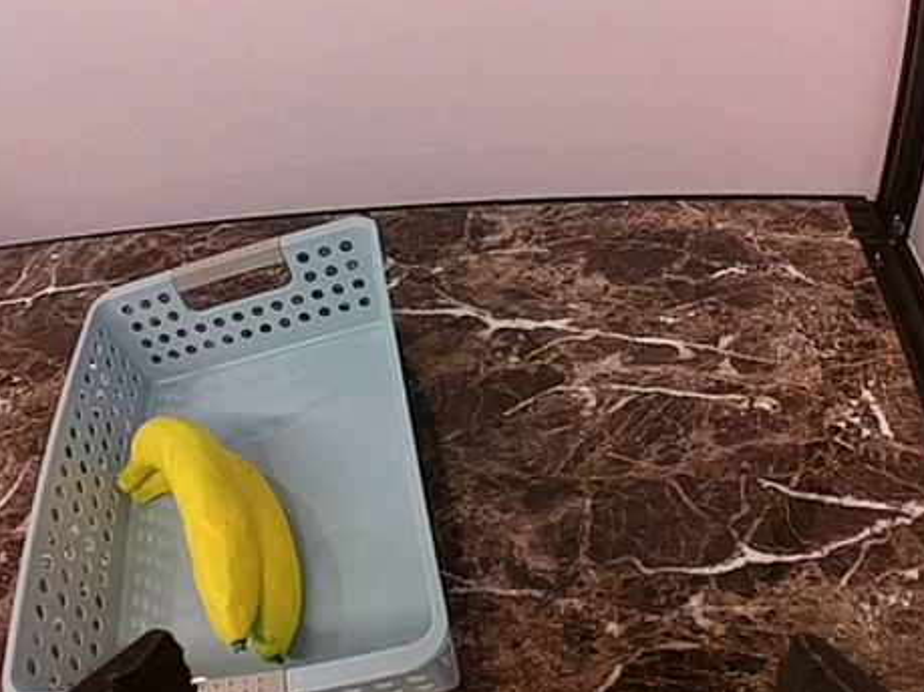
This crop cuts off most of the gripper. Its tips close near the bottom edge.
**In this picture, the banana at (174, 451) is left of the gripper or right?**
left

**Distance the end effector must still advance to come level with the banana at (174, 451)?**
211 millimeters

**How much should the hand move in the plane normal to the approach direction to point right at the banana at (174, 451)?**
left: 161 millimeters and down: 112 millimeters

